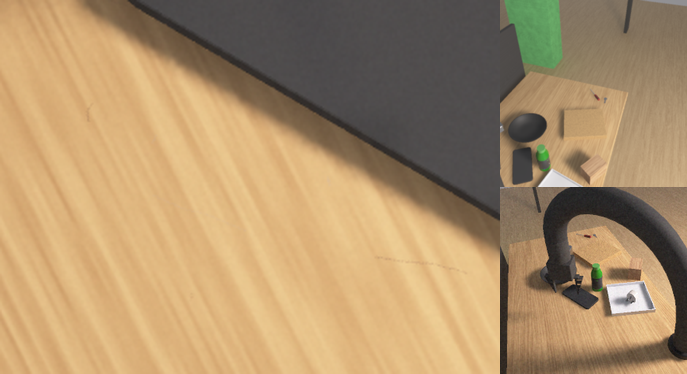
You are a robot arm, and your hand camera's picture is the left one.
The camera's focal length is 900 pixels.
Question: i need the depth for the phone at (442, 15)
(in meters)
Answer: Roughly 0.217 m.

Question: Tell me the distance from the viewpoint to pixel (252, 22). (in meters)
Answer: About 0.223 m from the camera.

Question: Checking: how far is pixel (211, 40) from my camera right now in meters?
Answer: 0.224 m, roughly.

